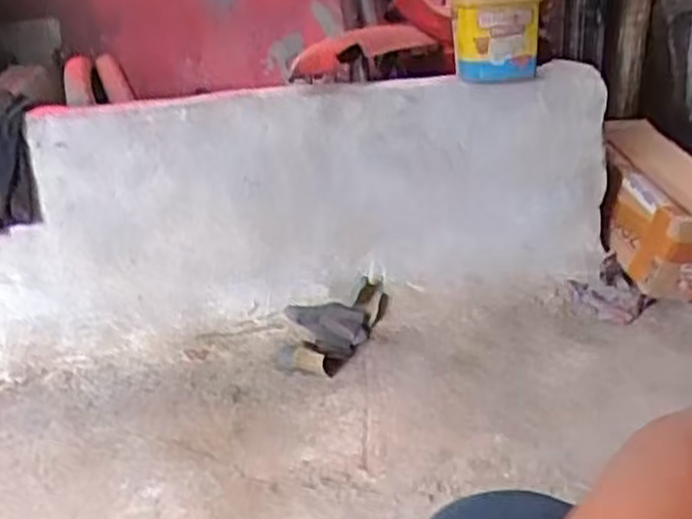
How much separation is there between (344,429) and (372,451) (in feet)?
0.250

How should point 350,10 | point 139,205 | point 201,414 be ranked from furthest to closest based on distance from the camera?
point 350,10, point 139,205, point 201,414

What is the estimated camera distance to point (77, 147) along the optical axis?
4.734 ft

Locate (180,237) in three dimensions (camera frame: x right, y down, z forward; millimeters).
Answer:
(-304, -41, 1487)

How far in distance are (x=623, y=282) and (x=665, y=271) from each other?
0.116 m

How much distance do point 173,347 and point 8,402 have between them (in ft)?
0.970

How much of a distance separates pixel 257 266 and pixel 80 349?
371 millimetres

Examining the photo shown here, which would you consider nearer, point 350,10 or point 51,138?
point 51,138

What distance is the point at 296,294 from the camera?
1.567 metres

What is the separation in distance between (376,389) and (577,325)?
17.17 inches

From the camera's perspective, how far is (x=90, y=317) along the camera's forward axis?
153.6 centimetres

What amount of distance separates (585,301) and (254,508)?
834 mm

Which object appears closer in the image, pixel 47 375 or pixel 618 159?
pixel 47 375

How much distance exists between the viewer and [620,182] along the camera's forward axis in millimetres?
1769

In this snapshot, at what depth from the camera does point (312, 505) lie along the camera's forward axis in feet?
3.606

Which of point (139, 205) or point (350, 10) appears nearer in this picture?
point (139, 205)

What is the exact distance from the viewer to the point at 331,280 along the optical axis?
5.165ft

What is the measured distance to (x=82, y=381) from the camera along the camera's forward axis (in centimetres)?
147.0

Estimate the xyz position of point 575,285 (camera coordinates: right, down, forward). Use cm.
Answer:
(46.9, 5.4, 161.9)

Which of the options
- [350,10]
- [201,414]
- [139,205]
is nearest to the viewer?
[201,414]

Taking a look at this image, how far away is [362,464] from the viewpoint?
118.8 centimetres

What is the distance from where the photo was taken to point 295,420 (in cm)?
130.5

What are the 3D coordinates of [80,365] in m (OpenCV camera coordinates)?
(-0.503, 0.200, 1.536)
